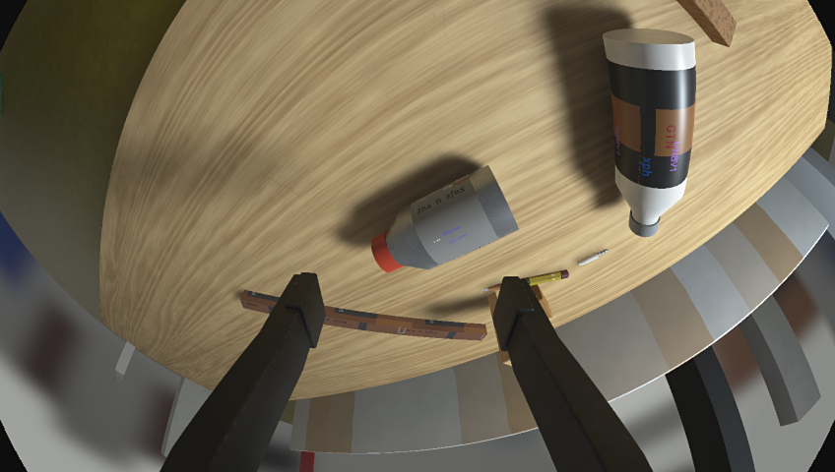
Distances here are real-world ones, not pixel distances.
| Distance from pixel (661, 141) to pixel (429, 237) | 164 millimetres |
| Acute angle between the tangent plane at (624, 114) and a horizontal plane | 84° |
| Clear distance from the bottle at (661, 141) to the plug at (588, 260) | 55 millimetres |
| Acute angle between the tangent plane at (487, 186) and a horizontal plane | 63° |
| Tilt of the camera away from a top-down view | 41° |
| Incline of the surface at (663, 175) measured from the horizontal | 26° |
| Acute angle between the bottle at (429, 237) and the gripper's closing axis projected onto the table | 33° |
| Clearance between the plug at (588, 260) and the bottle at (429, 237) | 125 millimetres |
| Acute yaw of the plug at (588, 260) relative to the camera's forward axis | 63° |
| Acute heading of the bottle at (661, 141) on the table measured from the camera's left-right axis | 67° |
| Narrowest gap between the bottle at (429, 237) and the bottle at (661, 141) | 90 millimetres |
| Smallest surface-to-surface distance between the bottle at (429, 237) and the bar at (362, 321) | 110 millimetres |
